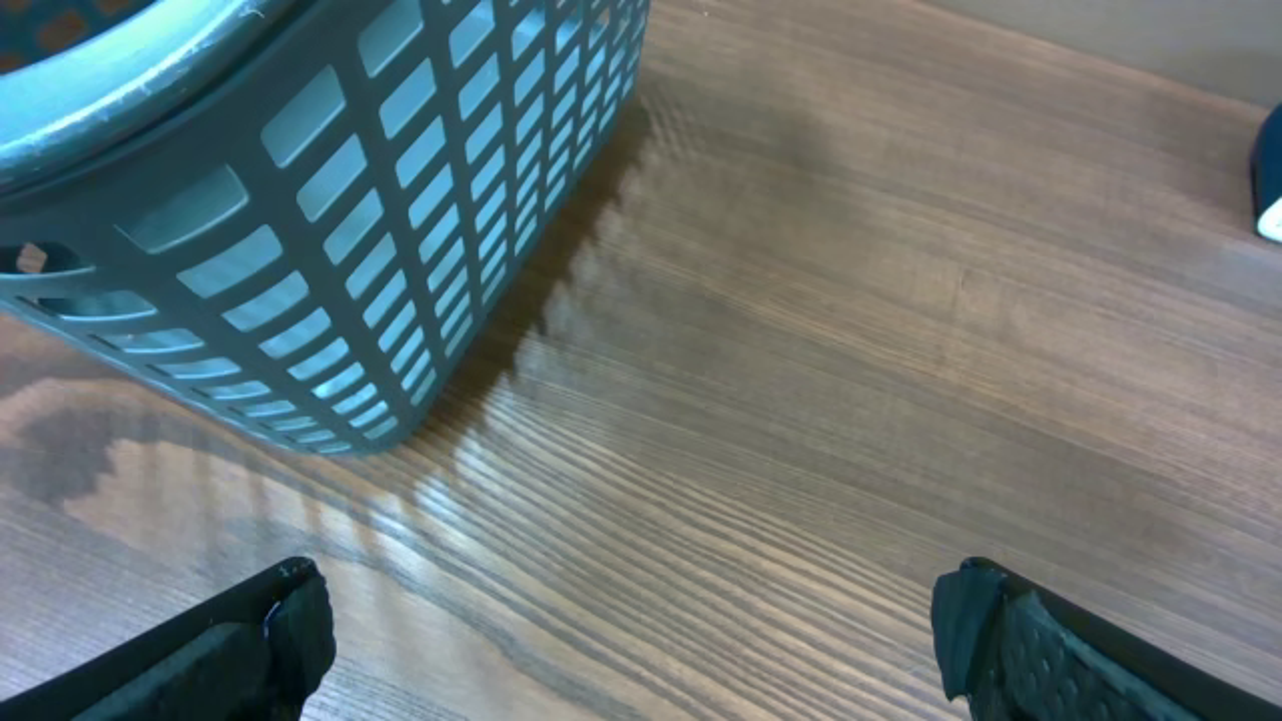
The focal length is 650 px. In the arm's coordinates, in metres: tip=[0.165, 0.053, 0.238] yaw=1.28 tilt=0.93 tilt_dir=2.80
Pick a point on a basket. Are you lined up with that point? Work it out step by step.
Basket: at (273, 219)
Where the gripper would land if lowered vertically: (608, 663)
Offset right in the picture ≈ -0.093 m
Offset up in the picture ≈ 0.095 m
Picture right, in the arm's axes = (cos(yaw), sin(yaw)) = (cos(1.28), sin(1.28)) = (0.287, 0.958)
Picture up, in the arm's axes = (-sin(yaw), cos(yaw)) = (-0.958, 0.287)
Move = offset right × picture right + offset up × picture up = -0.093 × (0.287, 0.958) + 0.095 × (-0.958, 0.287) = (-0.118, -0.062) m
New position = tip + move = (0.165, 0.053) + (-0.118, -0.062) = (0.047, -0.009) m
Distance to move = √((-0.118)² + (-0.062)²) = 0.133 m
Lined up (within 0.02 m)? 0.133 ≥ 0.02, so no
